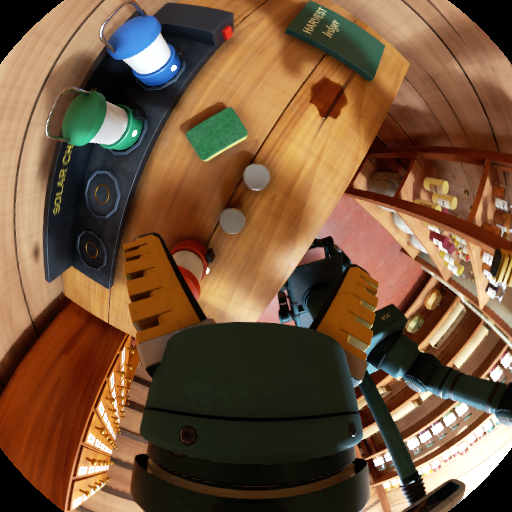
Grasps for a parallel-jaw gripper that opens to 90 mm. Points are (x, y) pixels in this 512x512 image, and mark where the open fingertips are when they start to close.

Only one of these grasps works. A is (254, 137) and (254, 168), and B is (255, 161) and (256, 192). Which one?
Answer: B

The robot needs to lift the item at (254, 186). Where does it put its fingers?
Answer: [[253, 194], [256, 159]]

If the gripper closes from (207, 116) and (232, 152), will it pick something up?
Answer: Yes

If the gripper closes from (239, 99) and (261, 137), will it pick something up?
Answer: No

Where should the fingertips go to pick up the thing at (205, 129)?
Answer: [[206, 117], [229, 154]]

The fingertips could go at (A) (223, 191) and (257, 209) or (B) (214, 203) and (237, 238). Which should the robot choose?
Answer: B

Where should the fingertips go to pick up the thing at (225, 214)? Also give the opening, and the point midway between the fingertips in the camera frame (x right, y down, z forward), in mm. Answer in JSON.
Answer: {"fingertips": [[215, 215], [249, 219]], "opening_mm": 68, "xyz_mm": [-45, -74, 364]}

